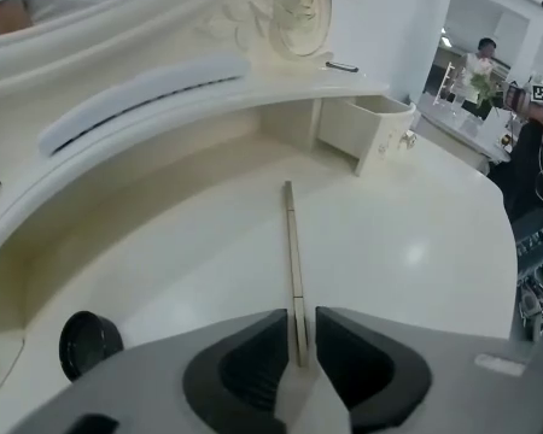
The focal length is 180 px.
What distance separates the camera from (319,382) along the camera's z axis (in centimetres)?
8.4

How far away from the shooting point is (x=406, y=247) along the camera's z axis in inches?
5.33

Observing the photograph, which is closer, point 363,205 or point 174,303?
point 174,303

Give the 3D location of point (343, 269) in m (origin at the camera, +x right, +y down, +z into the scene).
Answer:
(0.053, 0.040, 0.126)

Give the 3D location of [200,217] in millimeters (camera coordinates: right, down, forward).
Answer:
(-63, 0, 161)

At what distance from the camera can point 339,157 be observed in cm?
22.7

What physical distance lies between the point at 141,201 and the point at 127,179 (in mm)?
50

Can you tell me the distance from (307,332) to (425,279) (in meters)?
0.107

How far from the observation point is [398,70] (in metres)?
0.540

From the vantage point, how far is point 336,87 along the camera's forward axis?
157mm

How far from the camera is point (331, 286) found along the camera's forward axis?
0.389 feet

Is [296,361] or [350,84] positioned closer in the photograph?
[296,361]

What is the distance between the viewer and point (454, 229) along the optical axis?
0.479ft

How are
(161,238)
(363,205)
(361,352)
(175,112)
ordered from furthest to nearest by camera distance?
1. (363,205)
2. (161,238)
3. (175,112)
4. (361,352)

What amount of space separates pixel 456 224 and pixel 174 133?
354 millimetres

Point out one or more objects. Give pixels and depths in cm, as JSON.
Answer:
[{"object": "slim stick", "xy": [296, 269], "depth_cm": 12.7}]

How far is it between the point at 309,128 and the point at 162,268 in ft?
0.710

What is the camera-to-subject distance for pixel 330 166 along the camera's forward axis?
0.212 meters
